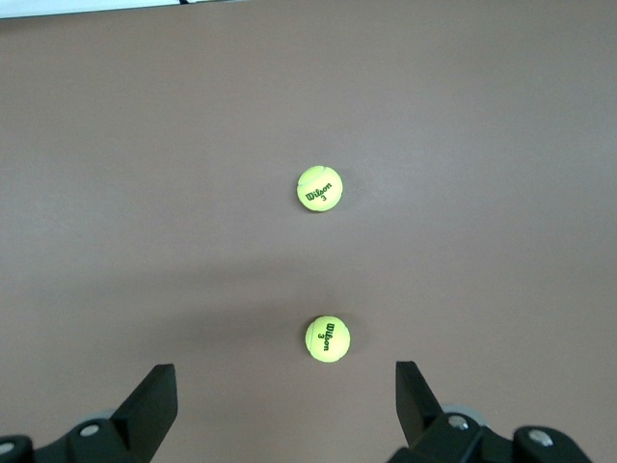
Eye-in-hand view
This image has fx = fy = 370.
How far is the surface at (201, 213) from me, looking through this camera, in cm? About 60.2 centimetres.
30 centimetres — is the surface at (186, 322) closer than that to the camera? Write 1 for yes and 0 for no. 0
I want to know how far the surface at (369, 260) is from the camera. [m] Approximately 0.605 metres.
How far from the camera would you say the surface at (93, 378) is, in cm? The depth is 61.6 centimetres.
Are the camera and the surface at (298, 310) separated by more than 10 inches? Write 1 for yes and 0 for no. 1
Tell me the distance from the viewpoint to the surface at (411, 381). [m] The surface at (411, 381) sits about 0.130 metres away.
